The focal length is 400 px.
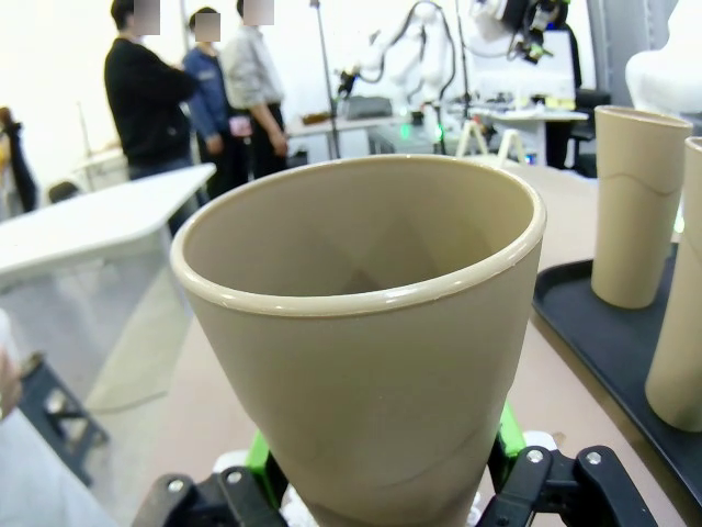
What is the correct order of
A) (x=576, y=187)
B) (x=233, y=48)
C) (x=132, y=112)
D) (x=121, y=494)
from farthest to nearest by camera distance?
1. (x=233, y=48)
2. (x=132, y=112)
3. (x=121, y=494)
4. (x=576, y=187)

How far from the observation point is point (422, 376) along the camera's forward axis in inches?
2.47

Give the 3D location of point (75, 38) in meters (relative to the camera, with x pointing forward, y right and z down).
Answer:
(2.327, -2.269, -1.897)

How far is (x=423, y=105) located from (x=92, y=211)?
1.791m

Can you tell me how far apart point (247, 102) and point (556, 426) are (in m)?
1.956

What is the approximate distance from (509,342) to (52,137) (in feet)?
12.351

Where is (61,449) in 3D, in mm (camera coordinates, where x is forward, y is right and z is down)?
(950, -925, 574)

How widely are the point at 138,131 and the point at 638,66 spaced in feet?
5.424

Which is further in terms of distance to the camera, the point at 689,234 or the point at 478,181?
the point at 689,234

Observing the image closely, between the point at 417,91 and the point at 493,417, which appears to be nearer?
the point at 493,417

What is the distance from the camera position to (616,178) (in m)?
0.246

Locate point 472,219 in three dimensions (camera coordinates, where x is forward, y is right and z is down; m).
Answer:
(0.109, 0.034, -0.014)

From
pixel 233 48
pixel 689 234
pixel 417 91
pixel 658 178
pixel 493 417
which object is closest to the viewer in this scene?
pixel 493 417

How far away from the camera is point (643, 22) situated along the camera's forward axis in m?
2.129

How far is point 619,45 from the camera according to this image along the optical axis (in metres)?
2.538

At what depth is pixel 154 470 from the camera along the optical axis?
20.4 centimetres

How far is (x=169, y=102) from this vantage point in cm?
140.6

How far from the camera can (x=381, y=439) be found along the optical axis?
7.1 centimetres

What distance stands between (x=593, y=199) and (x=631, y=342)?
13.98 inches

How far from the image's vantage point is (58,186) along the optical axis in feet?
8.476

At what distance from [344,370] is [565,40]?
2123 millimetres

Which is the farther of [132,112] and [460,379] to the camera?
[132,112]

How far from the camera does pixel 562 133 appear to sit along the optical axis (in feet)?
7.680
